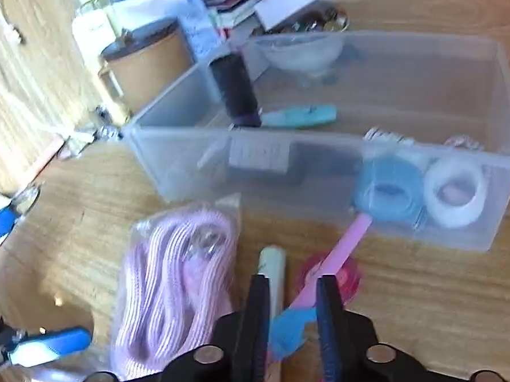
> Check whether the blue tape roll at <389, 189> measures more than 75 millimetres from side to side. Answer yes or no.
No
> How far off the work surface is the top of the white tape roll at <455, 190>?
Approx. 66 millimetres
